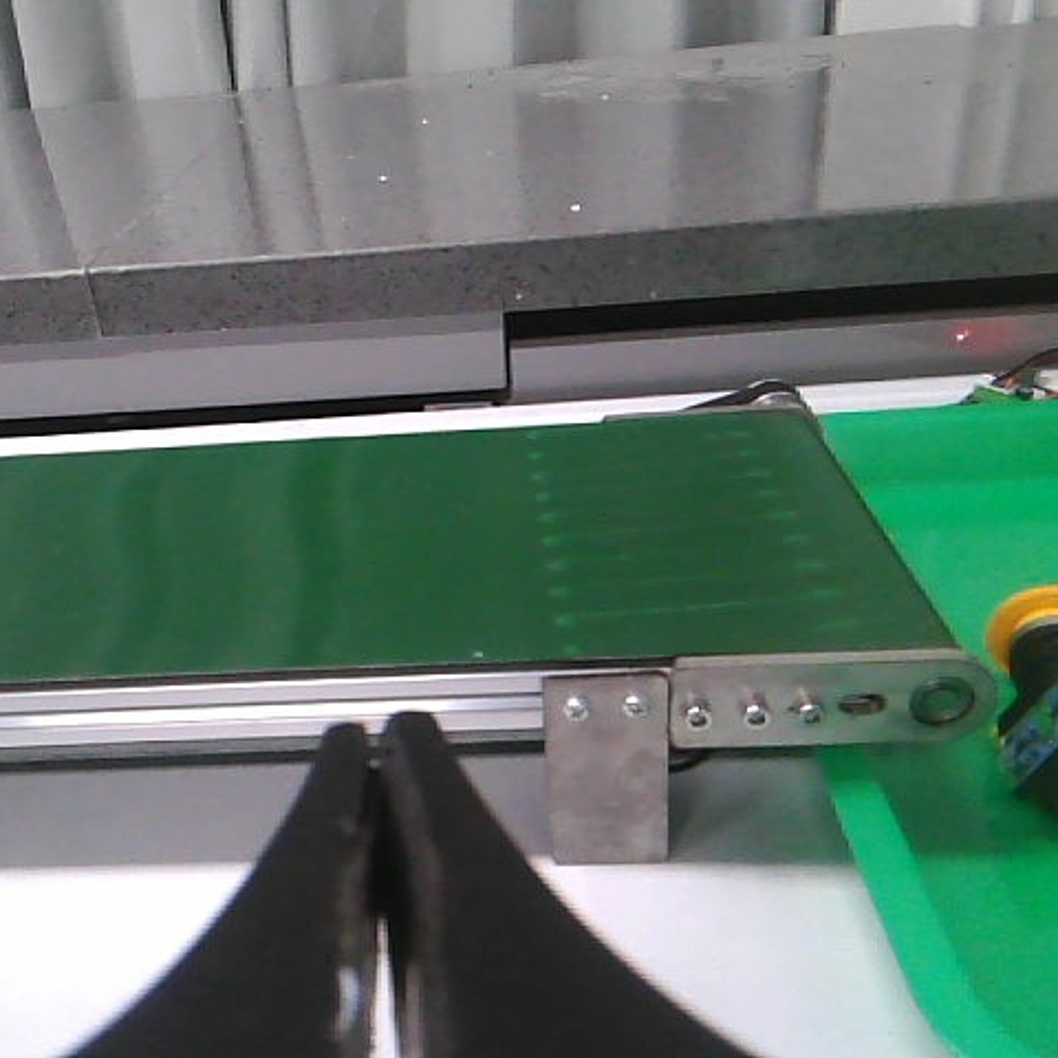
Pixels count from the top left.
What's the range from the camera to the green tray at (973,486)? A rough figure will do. Roughly 0.48 m
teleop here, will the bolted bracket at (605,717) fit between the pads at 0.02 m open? No
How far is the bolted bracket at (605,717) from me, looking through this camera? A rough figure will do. Roughly 0.30 m
